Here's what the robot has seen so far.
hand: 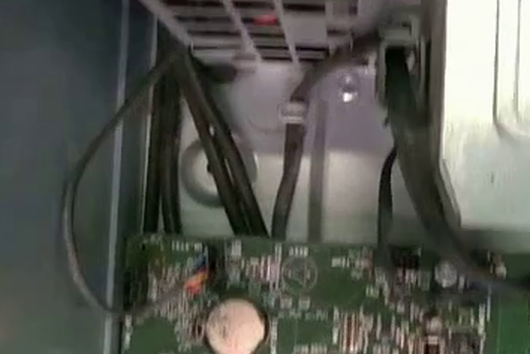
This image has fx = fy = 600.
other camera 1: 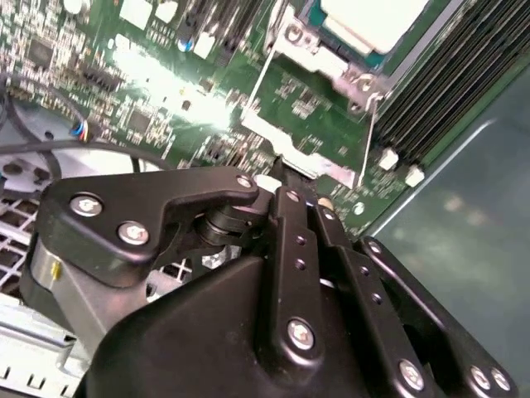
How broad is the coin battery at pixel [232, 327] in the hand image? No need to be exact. 2cm
